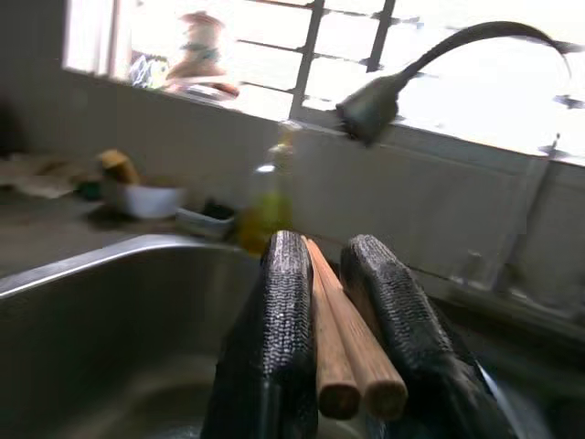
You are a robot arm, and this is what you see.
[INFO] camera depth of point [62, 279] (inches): 14
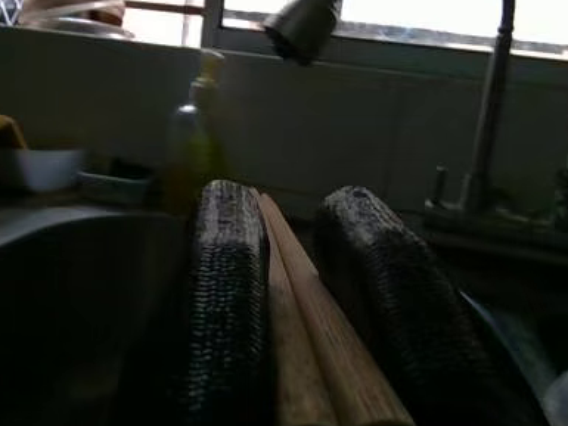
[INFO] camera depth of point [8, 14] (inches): 38
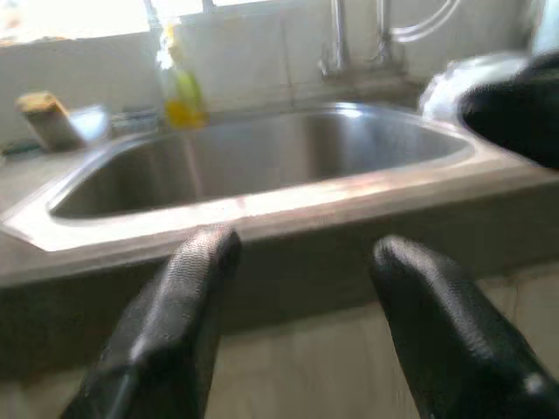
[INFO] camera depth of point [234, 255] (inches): 4
